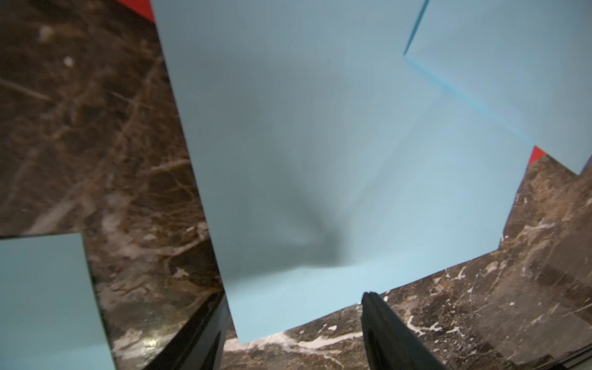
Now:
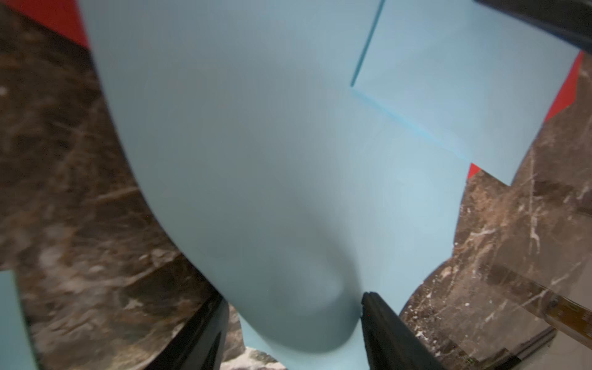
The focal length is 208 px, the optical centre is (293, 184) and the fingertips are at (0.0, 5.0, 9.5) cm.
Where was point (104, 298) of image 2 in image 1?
[156, 265]
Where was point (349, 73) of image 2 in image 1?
[402, 41]
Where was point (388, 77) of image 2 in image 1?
[445, 47]
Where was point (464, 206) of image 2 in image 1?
[521, 195]
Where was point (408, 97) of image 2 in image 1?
[468, 70]
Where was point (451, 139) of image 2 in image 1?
[515, 118]
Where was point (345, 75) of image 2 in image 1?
[396, 44]
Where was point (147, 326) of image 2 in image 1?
[192, 294]
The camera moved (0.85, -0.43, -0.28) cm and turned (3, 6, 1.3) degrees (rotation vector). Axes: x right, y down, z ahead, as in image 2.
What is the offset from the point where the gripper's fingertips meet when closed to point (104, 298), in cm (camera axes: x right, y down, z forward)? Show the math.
Match in image 1: (156, 265)
Lens distortion: small
Corrected for the turn = (156, 265) rotated by (-3, -6, -1.3) degrees = (121, 289)
Parallax in x = 121 − 104 = 17 px
Pixels from centre = 121 − 293 = -172 px
Depth = (focal length × move right − pixels from centre × move ahead) ÷ parallax = (208 × 0.85 − (-172) × (-0.28)) ÷ 17 = (176.8 − 48.16) ÷ 17 = 128.64 ÷ 17 = 7.6 cm
Right of the camera ≈ -6.9 cm
Down from the camera ≈ 3.9 cm
Offset = (right, down, depth) − fingertips = (-6.9, 3.9, 7.6) − (0.0, 5.0, 9.5) = (-6.9, -1.1, -1.9) cm
Is that point where the fingertips would close? no
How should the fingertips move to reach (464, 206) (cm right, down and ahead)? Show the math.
Match in image 1: (521, 195)
Lens distortion: small
Corrected for the turn = (521, 195) rotated by (-3, -6, -1.3) degrees = (479, 200)
Parallax in x = 479 − 464 = 15 px
Pixels from centre = 479 − 293 = 186 px
Depth = (focal length × move right − pixels from centre × move ahead) ÷ parallax = (208 × 0.85 − 186 × (-0.28)) ÷ 15 = (176.8 − (-52.08)) ÷ 15 = 228.88 ÷ 15 = 15.3 cm
Right of the camera ≈ 12.7 cm
Down from the camera ≈ 1.5 cm
Offset = (right, down, depth) − fingertips = (12.7, 1.5, 15.3) − (0.0, 5.0, 9.5) = (12.7, -3.5, 5.8) cm
Is that point where the fingertips would close? no
